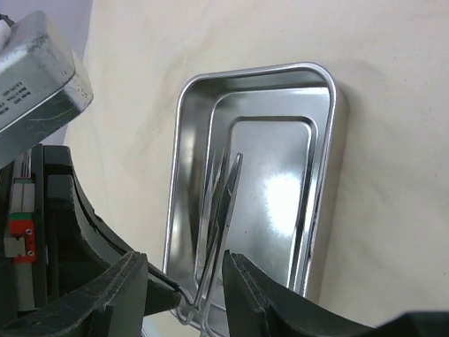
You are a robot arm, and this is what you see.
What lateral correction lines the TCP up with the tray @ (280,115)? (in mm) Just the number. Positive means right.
87
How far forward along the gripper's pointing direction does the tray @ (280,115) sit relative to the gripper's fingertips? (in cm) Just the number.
18.0
